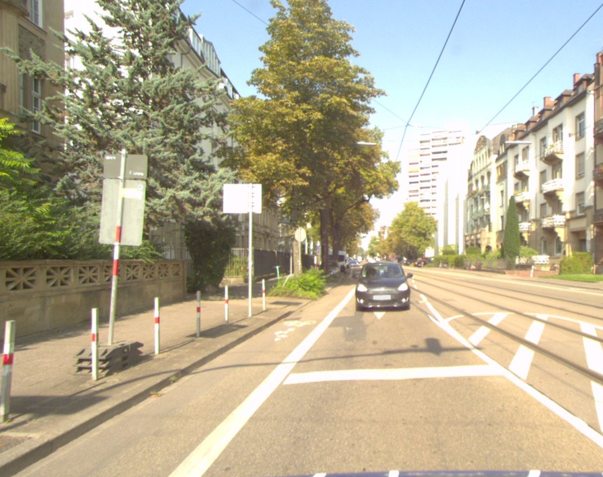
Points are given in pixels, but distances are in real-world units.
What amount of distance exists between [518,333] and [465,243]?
200 feet

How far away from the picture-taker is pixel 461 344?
23.7ft

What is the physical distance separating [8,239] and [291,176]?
35.0 feet

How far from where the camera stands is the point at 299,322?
11888 mm

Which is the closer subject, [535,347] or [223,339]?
[535,347]

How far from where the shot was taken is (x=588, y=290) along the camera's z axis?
62.0 ft

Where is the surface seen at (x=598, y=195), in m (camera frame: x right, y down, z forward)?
(24.41, -3.70, 29.94)

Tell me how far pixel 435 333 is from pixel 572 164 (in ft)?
115

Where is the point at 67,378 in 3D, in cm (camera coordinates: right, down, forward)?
(-279, 177, 590)

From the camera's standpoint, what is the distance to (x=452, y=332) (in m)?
8.48

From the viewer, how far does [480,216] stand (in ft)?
199

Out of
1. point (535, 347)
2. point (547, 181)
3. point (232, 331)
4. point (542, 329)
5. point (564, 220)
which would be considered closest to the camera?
point (535, 347)

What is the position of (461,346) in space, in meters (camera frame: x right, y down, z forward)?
(2.98, 1.98, 7.12)

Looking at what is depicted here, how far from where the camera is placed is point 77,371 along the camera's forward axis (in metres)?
6.83

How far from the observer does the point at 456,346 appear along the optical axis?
717cm

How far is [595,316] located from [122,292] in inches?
493

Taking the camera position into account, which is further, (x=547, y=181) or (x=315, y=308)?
(x=547, y=181)

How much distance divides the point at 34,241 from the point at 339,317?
23.5 feet

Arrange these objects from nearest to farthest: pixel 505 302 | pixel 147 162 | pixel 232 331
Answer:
pixel 232 331
pixel 147 162
pixel 505 302

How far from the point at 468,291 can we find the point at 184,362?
560 inches

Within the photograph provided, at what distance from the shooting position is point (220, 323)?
11.2 m

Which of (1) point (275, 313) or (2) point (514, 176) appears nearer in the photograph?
(1) point (275, 313)

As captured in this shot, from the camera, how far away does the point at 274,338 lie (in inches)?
376
